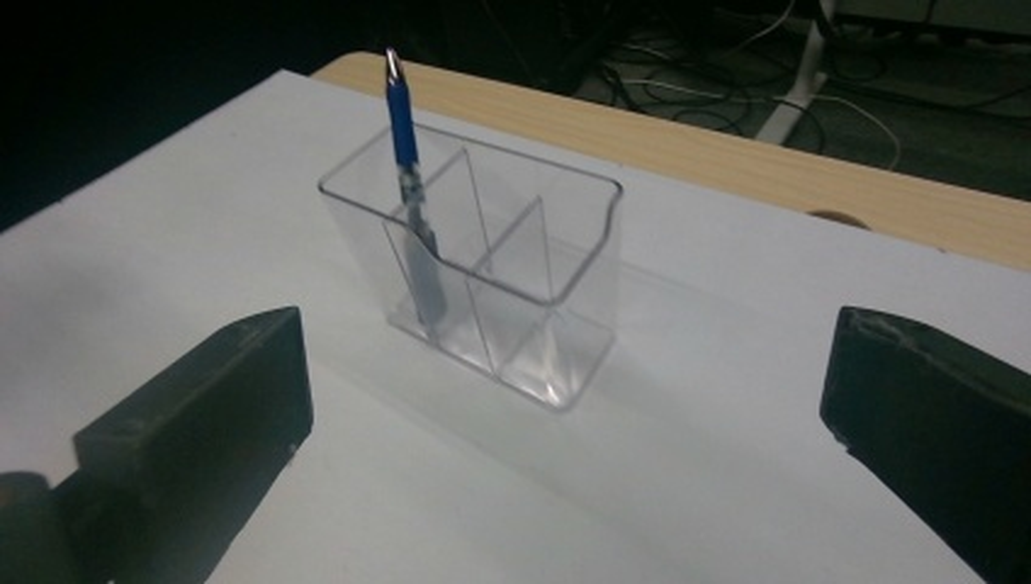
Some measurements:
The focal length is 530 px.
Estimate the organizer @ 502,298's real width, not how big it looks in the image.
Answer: About 14.9 cm.
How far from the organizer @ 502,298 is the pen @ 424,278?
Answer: 5.0 cm or so.
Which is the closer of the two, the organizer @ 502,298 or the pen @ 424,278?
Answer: That's the organizer.
